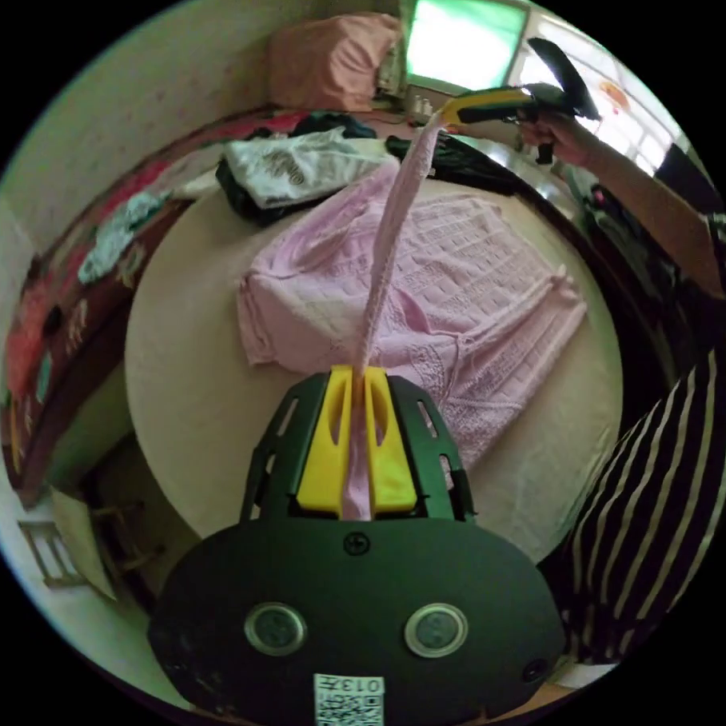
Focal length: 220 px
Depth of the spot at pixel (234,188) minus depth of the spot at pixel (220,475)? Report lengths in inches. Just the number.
3.0
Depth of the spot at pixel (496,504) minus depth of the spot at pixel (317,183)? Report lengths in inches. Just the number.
-3.8
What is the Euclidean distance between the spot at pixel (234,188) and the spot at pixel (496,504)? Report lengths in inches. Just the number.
22.7
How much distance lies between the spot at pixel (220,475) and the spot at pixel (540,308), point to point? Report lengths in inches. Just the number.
19.5
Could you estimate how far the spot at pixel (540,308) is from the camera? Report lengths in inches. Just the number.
11.5
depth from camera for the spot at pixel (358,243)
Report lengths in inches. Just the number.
11.1
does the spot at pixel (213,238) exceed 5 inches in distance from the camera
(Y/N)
Y.
